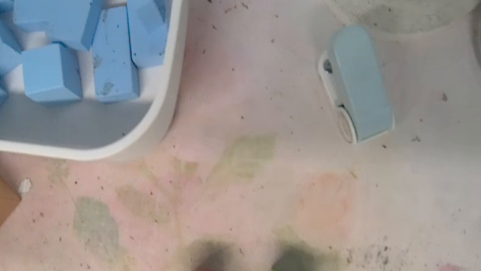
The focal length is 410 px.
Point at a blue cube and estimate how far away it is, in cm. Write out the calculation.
Position in the image: (51, 72)
Endpoints: (23, 77), (79, 70)
Span in pixels = √((79 − 23)² + (77 − 70)²) = 56 px
Actual span ≈ 3.9 cm
Depth = focal length × actual span ÷ span in pixels = 410 × 3.9 ÷ 56 = 28.6 cm
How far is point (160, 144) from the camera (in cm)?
30.4
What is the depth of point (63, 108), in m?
0.317
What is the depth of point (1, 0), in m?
0.319
